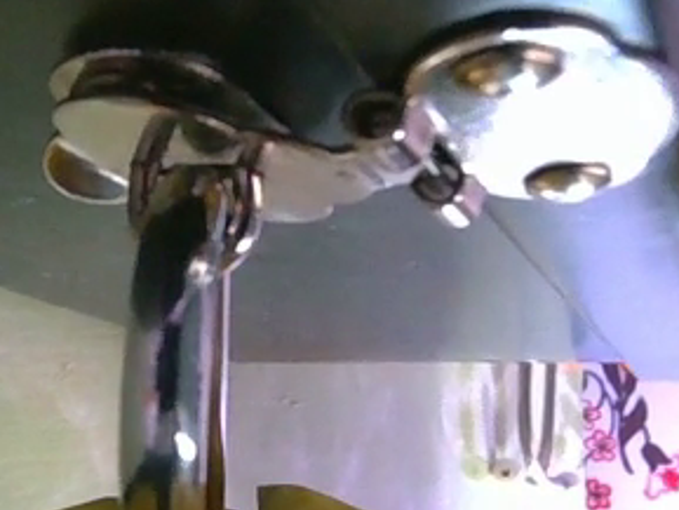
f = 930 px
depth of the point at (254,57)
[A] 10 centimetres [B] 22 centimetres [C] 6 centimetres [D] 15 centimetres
C
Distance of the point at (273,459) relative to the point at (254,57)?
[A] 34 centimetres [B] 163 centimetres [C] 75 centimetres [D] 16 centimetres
D
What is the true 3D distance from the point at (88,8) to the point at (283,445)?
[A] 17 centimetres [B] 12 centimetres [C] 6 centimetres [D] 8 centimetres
A
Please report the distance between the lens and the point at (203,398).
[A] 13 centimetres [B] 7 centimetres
B
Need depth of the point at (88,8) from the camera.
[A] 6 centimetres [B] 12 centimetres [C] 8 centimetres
A
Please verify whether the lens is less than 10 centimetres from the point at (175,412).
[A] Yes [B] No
A
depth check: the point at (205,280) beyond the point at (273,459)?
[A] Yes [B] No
B
